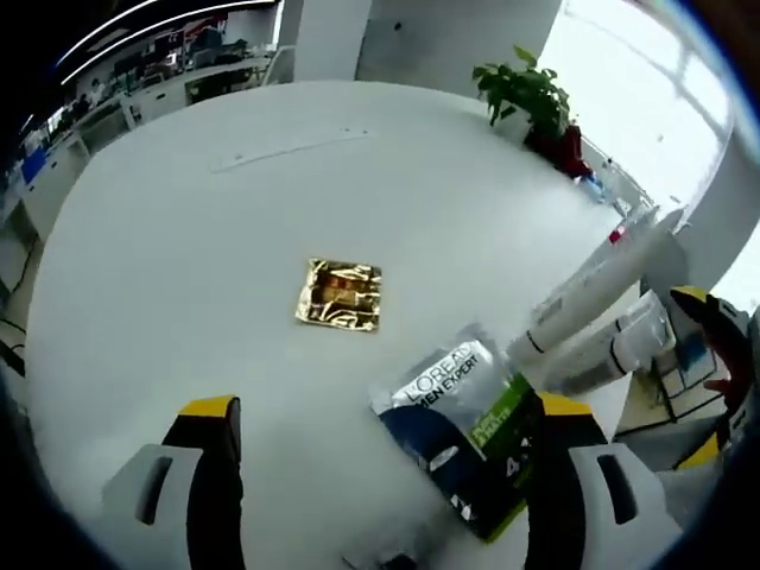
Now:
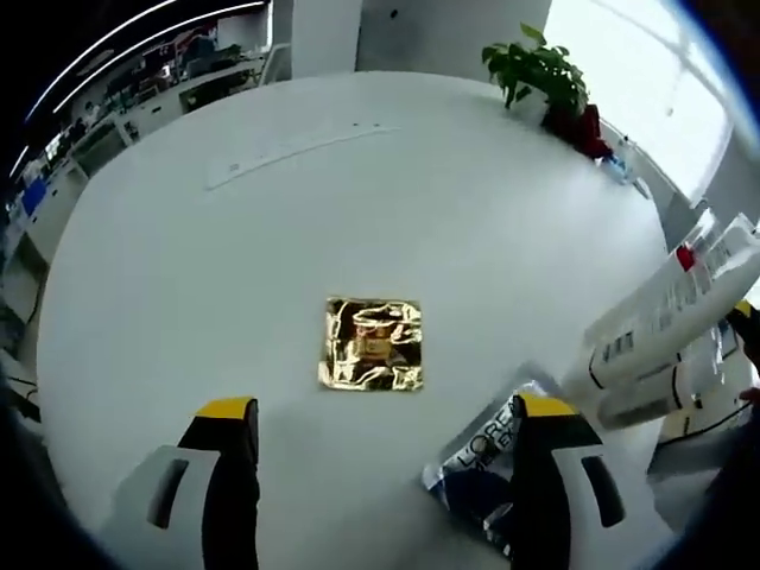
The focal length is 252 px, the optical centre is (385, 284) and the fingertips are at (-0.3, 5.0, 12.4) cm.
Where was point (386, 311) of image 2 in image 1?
[355, 271]
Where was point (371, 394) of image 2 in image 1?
[337, 330]
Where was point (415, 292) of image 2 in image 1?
[380, 262]
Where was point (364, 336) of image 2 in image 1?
[336, 286]
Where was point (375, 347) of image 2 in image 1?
[344, 295]
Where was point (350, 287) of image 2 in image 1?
[328, 252]
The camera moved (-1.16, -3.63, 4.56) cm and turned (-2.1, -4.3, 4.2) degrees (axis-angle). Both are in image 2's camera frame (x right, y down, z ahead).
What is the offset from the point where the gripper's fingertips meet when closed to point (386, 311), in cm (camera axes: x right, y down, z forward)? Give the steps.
Match in image 1: (355, 271)
Lens distortion: small
With the camera's turn undone = (355, 271) rotated by (2.1, 4.3, -4.2) degrees = (373, 263)
Shift in y = 263 - 311 = -48 px
Pixels from centre = 263 - 284 = -21 px
Depth = (focal length * move down - pixels from centre * move ahead) / shift = (252 * (-3.63) - (-21) * 4.56) / (-48) = (-914.76 - (-95.76)) / (-48) = -819 / (-48) = 17.1 cm
Right of the camera = (x - centre x) * depth / focal length = (386 - 385) * 17.1 / 252 = 0.1 cm
Down from the camera = (y - centre y) * depth / focal length = (311 - 284) * 17.1 / 252 = 1.8 cm
Offset = (right, down, depth) - fingertips = (0.1, 1.8, 17.1) - (-0.3, 5.0, 12.4) = (0.4, -3.2, 4.7) cm
Between the fingers? no
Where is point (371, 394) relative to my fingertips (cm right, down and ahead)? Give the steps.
Match in image 1: (337, 330)
Lens distortion: too large to triangulate
Depth by eye ~ 14.0 cm
Right of the camera ~ -0.9 cm
Down from the camera ~ 6.6 cm
Offset = (right, down, depth) - fingertips = (-0.9, 6.6, 14.0) - (-0.3, 5.0, 12.4) = (-0.6, 1.6, 1.6) cm
Between the fingers? no
